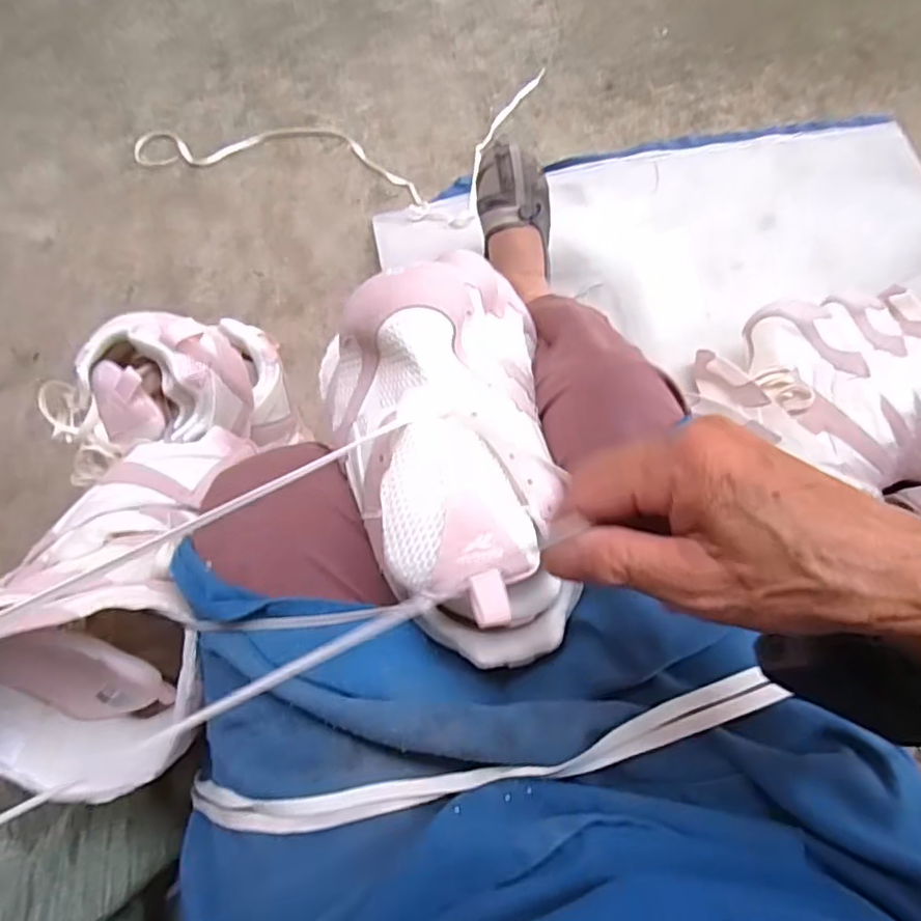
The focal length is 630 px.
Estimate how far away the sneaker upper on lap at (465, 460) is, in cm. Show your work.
Edges: (410, 265), (486, 669)
Real size ≈ 25.0 cm
Size in the image = √((486 − 410)² + (669 − 265)²) = 411 px
Depth = focal length × real size / size in the image = 630 × 25.0 / 411 = 38.3 cm
